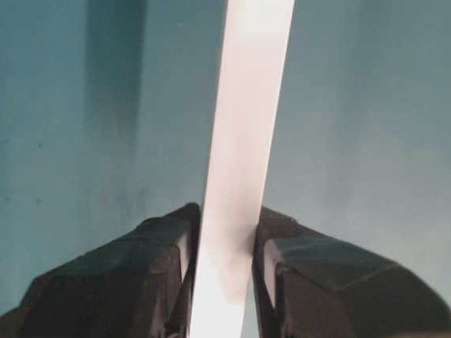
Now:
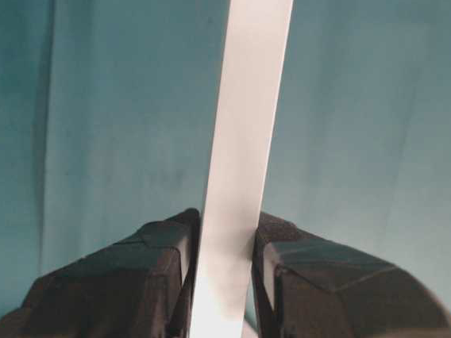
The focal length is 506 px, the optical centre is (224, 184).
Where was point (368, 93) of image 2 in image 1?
[424, 50]
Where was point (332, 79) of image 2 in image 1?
[369, 29]
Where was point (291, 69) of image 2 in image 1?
[304, 13]
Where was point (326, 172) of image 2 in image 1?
[356, 171]
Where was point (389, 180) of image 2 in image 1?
[449, 182]
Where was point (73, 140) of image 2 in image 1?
out of view
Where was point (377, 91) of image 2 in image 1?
[438, 48]
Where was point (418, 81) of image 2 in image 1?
out of view
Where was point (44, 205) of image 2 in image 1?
out of view
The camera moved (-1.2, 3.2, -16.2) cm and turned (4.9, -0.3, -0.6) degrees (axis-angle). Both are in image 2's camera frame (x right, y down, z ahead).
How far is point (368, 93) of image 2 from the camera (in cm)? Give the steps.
Match in image 1: (424, 50)
Lens distortion: small
Corrected for the turn = (424, 50) rotated by (-4.9, 0.3, 0.6) degrees = (424, 97)
Disparity in x = 424 - 368 = 56 px
Pixels from centre = 424 - 224 = 200 px
Depth = (focal length * move right - pixels from centre * move ahead) / disparity = (506 * (-1.2) - 200 * (-16.2)) / 56 = (-607.2 - (-3240)) / 56 = 2632.8 / 56 = 47.0 cm
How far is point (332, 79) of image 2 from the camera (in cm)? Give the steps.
Match in image 1: (369, 29)
Lens distortion: small
Corrected for the turn = (369, 29) rotated by (-4.9, 0.3, 0.6) degrees = (370, 77)
Disparity in x = 370 - 332 = 38 px
Pixels from centre = 370 - 224 = 146 px
Depth = (focal length * move right - pixels from centre * move ahead) / disparity = (506 * (-1.2) - 146 * (-16.2)) / 38 = (-607.2 - (-2365.2)) / 38 = 1758 / 38 = 46.3 cm
